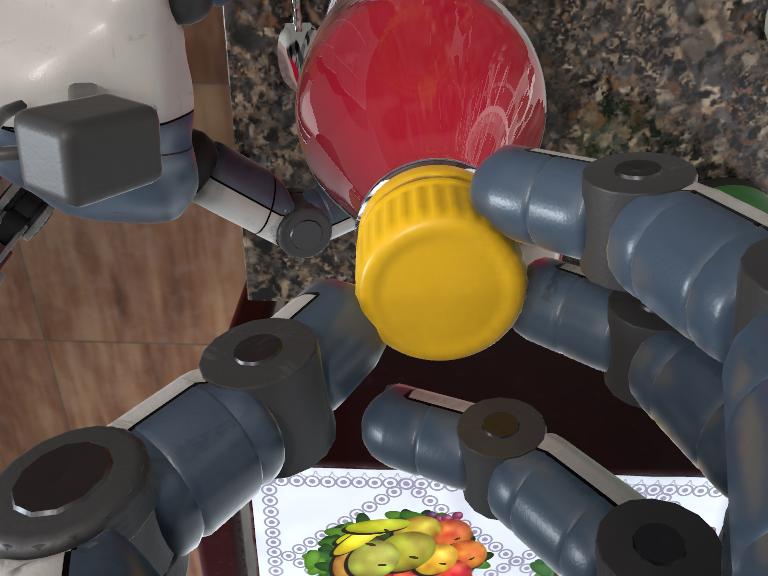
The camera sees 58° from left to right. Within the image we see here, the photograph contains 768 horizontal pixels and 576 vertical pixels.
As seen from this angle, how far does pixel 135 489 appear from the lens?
0.290 ft

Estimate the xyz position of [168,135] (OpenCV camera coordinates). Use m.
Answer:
(-0.063, -0.044, 0.202)

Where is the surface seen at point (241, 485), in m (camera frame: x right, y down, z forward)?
(-0.021, 0.029, 0.101)

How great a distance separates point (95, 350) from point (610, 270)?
65.75 inches

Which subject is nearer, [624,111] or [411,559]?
[624,111]

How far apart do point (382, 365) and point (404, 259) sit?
701 millimetres

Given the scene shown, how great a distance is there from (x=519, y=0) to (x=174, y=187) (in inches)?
9.23

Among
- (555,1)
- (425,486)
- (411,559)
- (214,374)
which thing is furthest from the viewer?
(411,559)

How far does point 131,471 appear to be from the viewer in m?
0.090

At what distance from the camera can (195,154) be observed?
23.5cm

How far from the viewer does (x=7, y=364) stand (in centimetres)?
163.1

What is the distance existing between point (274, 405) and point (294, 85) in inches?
12.09

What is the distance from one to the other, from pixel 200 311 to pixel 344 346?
148.8cm

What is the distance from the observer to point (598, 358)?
0.117 meters

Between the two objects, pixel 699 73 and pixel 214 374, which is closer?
pixel 214 374

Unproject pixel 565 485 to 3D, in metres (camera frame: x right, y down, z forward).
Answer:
(0.029, 0.032, 0.111)

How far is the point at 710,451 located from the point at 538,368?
74.0cm

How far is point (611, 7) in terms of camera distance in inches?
14.42

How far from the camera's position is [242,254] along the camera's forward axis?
4.841ft

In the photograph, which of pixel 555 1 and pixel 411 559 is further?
pixel 411 559

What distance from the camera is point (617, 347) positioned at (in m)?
0.113

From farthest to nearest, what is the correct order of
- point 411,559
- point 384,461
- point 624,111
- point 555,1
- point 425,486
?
1. point 411,559
2. point 425,486
3. point 624,111
4. point 555,1
5. point 384,461

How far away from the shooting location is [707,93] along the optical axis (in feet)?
1.276
